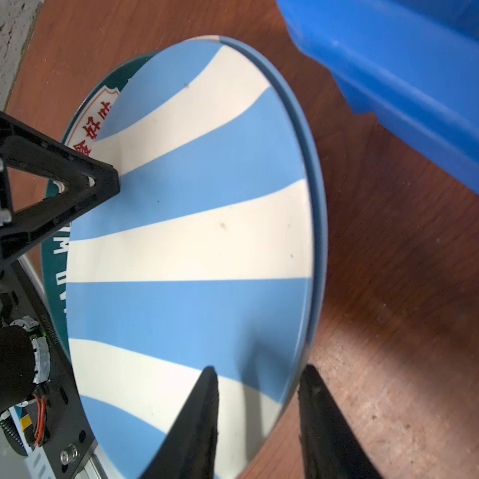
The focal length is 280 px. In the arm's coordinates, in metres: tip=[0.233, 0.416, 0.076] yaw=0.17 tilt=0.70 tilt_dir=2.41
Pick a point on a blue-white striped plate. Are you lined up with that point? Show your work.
Blue-white striped plate: at (196, 260)
Where the gripper would land if lowered straight down: (267, 370)
Offset right in the image: about -0.042 m
Offset up in the image: about 0.036 m
Image right, in the arm's axes = (cos(yaw), sin(yaw)) = (cos(0.17), sin(0.17)) = (0.986, 0.169)
Image up, in the arm's axes = (-sin(yaw), cos(yaw)) = (-0.169, 0.986)
Move = offset right * image right + offset up * image up = -0.042 * (0.986, 0.169) + 0.036 * (-0.169, 0.986) = (-0.047, 0.028) m
Goal = tip + move = (0.233, 0.416) + (-0.047, 0.028) = (0.186, 0.444) m
Distance to move = sqrt((-0.047)^2 + 0.028^2) = 0.055 m
Lined up (within 0.02 m)? 0.055 >= 0.02, so no
